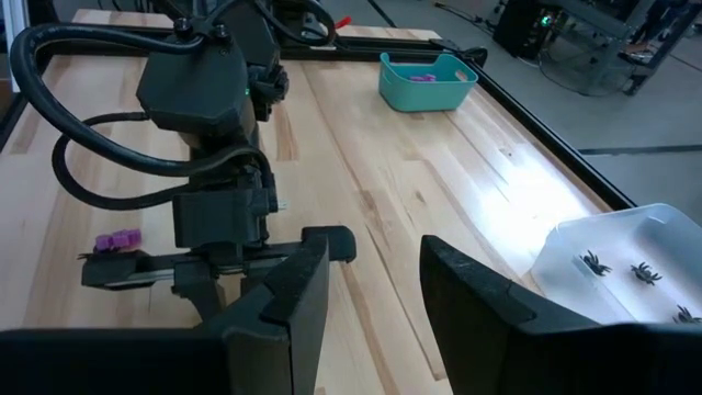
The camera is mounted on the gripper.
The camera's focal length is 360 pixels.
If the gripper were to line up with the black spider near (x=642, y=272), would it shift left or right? right
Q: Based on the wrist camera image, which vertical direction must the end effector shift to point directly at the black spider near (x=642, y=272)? down
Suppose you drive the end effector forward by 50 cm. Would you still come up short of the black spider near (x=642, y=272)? nope
